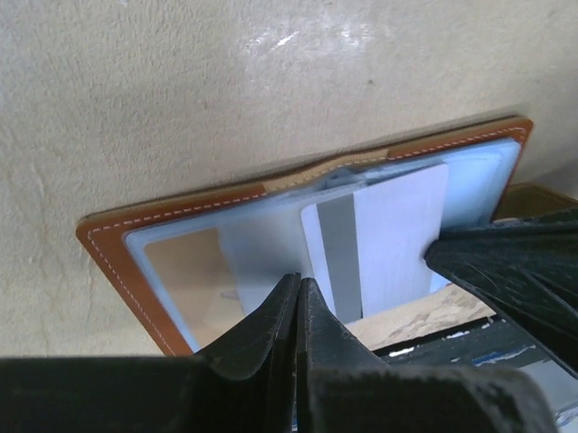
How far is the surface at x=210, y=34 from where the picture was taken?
The camera is 9.4 cm from the surface at x=210, y=34.
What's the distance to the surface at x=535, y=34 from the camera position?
11.7 cm from the camera.
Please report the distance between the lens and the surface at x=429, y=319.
Roughly 24.3 cm from the viewpoint.
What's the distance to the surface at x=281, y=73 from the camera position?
10.5 cm, roughly.
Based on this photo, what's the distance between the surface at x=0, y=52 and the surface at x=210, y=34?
My estimate is 4.3 cm.
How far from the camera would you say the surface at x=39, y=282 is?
It's 13.3 cm away.
